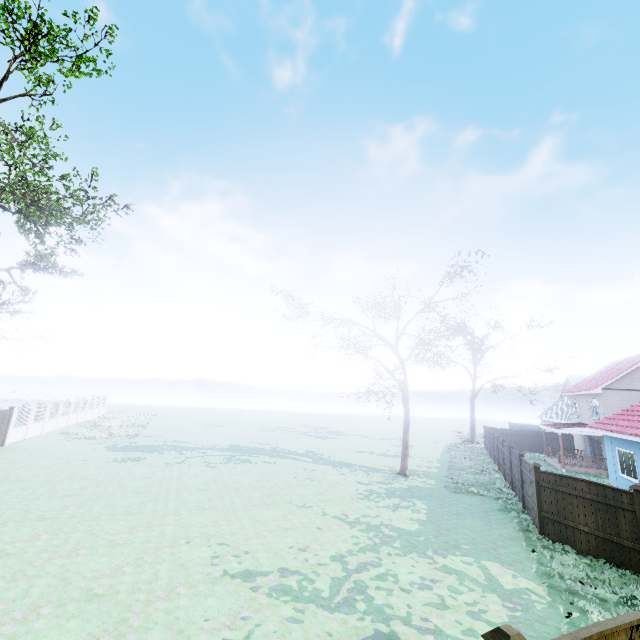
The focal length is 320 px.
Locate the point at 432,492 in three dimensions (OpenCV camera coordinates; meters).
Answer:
(6.00, 9.21, 17.08)

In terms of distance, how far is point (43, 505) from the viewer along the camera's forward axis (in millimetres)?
11789

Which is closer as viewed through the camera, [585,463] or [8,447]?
[8,447]

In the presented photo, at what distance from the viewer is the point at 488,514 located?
551 inches

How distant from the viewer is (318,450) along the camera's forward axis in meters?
28.7

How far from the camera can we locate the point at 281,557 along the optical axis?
9.13 m

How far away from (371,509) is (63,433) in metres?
28.6

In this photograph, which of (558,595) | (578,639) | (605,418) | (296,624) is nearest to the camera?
(578,639)

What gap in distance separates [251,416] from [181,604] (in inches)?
2315

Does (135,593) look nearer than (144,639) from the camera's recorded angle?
No

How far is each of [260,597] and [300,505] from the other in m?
6.42

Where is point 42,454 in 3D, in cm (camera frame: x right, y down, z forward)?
(-1706, 827, 1967)

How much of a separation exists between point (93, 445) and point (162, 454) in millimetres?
6666

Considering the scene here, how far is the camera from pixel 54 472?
16031 mm

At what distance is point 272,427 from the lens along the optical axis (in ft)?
150

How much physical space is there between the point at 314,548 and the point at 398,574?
101 inches

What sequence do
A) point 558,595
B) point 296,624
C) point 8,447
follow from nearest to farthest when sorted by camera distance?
point 296,624 → point 558,595 → point 8,447

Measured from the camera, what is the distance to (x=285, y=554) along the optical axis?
9.32 meters

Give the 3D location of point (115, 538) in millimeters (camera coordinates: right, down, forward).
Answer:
(-6156, 6577, 9633)

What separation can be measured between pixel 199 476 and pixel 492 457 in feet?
80.9

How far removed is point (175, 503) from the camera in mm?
12844

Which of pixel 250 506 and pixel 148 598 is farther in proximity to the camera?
pixel 250 506

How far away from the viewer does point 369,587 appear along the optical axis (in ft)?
26.1
